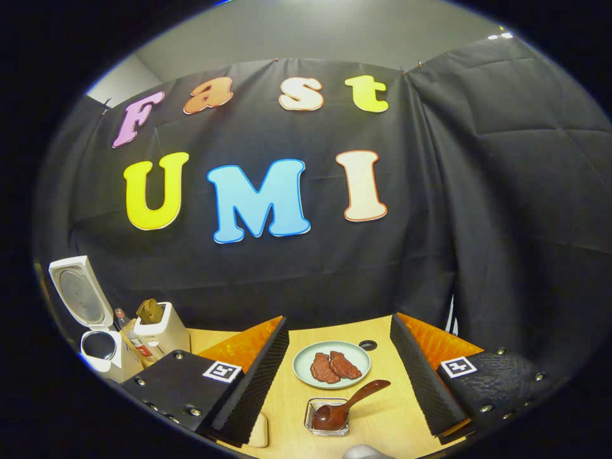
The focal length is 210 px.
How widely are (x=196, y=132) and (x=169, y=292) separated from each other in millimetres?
734

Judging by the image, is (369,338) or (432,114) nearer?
(369,338)

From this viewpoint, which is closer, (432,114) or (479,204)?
(479,204)

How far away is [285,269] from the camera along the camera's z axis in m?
0.716

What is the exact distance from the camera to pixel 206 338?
0.570 metres

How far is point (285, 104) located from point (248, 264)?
716 mm

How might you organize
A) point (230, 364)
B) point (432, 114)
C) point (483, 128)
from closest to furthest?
point (230, 364) < point (483, 128) < point (432, 114)

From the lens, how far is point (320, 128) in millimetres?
699

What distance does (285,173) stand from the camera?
0.699 m

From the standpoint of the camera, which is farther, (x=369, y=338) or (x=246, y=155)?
(x=246, y=155)

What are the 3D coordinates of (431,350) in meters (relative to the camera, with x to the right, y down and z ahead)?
(0.062, 0.072, 0.074)

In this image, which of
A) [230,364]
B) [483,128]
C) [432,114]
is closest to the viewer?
[230,364]

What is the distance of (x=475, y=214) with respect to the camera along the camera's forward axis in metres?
0.562

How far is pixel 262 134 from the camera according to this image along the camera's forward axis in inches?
26.64

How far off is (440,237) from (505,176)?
0.385 meters

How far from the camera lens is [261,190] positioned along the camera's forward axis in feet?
2.277

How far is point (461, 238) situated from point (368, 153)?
509mm

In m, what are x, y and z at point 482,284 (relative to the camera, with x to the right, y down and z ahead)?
(0.618, 0.224, 0.509)

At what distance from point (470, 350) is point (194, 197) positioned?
2.650 ft

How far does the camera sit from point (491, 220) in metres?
0.506

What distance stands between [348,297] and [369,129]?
757 millimetres

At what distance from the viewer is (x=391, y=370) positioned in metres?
0.362

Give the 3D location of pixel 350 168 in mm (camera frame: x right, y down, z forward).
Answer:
(156, -252, 709)
